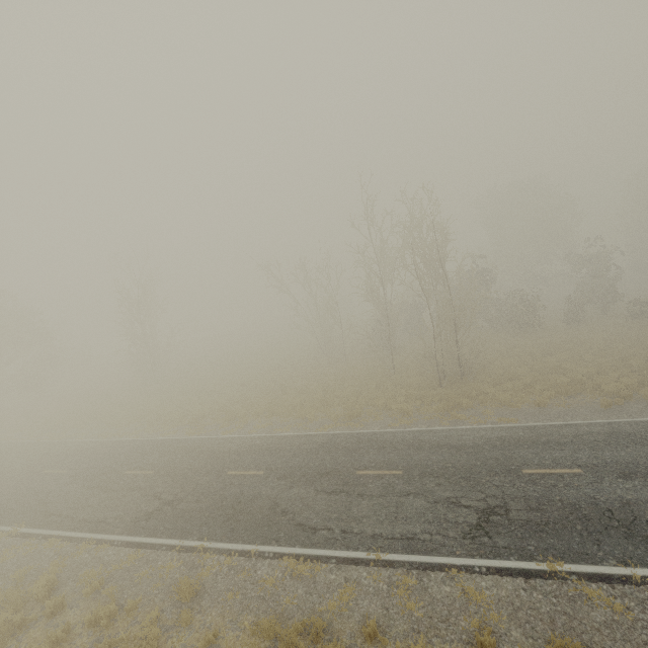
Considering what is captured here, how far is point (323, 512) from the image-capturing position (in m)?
11.0

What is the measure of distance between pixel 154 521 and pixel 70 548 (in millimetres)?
2941

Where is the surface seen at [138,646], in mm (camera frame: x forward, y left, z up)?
(7656, 4390, -7620)

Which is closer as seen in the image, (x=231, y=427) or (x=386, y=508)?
(x=386, y=508)

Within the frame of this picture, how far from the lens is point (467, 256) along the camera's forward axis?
102ft

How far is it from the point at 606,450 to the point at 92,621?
55.4ft

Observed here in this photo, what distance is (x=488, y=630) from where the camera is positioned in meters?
6.72

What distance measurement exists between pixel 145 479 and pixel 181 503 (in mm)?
3510

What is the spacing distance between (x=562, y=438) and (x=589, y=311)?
2789 centimetres

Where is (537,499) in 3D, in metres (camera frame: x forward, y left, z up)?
(9.91, -6.52, -5.38)

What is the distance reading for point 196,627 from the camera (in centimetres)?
809

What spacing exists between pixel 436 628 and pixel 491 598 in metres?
1.50

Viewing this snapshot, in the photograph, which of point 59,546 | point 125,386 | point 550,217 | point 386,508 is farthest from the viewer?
point 550,217

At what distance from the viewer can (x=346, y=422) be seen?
1770 cm

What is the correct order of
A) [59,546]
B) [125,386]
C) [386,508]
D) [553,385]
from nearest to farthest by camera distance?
[386,508]
[59,546]
[553,385]
[125,386]

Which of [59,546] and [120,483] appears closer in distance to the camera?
[59,546]

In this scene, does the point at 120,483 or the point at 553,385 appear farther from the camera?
the point at 553,385

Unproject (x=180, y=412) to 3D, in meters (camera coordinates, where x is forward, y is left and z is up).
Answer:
(23.42, 10.36, -6.40)

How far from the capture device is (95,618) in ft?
28.3

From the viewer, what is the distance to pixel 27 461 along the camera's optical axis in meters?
19.5

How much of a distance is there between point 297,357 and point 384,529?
2580 centimetres
